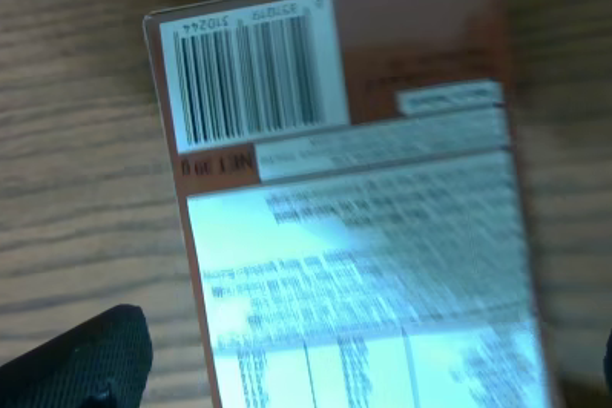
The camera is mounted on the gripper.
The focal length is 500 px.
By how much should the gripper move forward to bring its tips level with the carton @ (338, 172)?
2.1 centimetres
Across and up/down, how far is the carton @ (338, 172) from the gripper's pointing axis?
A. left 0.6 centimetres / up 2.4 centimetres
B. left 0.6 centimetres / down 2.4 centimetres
A
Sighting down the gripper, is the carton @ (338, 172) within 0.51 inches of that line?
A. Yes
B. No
B
